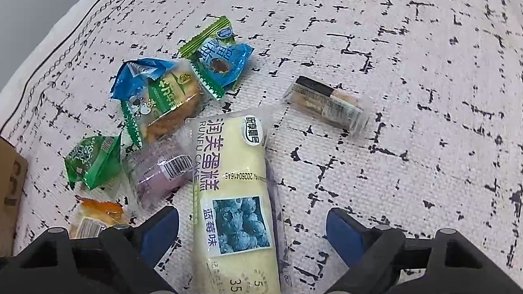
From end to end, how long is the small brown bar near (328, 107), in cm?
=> 5.3 cm
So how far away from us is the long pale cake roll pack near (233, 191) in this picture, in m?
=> 0.141 m
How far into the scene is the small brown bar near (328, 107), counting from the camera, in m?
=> 0.179 m
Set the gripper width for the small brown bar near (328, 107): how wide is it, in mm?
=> 21 mm
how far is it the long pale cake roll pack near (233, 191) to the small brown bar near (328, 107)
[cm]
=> 8.0 cm
